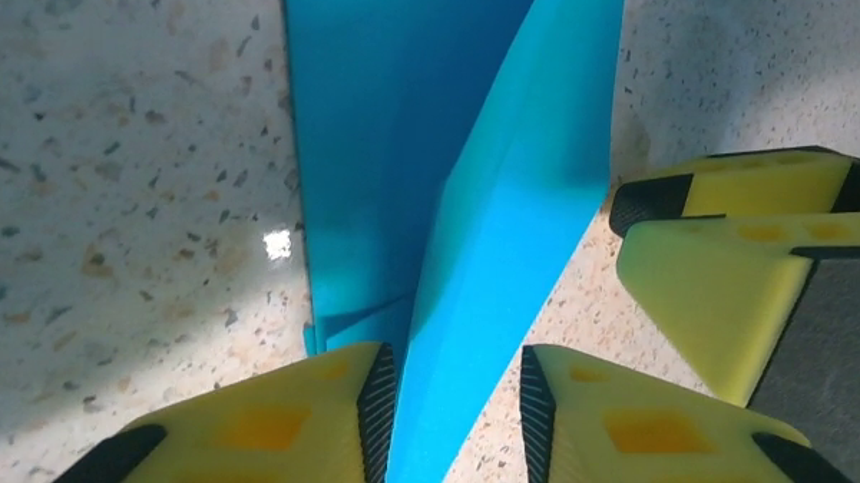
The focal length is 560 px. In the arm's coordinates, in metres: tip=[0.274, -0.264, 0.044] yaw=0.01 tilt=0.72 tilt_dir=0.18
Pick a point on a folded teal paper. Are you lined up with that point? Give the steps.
Folded teal paper: pixel (423, 79)
Spot straight below the gripper: (354, 285)
Offset right in the picture ≈ 0.018 m
Offset up in the picture ≈ 0.041 m
Picture right, in the arm's axes = (cos(yaw), sin(yaw)) = (cos(0.01), sin(0.01)) = (1.000, 0.010)
Picture up, in the arm's axes = (-sin(yaw), cos(yaw)) = (-0.010, 1.000)
Move = offset right * picture right + offset up * picture up = 0.018 * (1.000, 0.010) + 0.041 * (-0.010, 1.000) = (0.018, 0.041) m
New position = tip + move = (0.274, -0.264) + (0.018, 0.041) = (0.292, -0.223) m
Length of the move = sqrt(0.018^2 + 0.041^2) = 0.045 m
Lined up (within 0.02 m)? 0.045 >= 0.02, so no
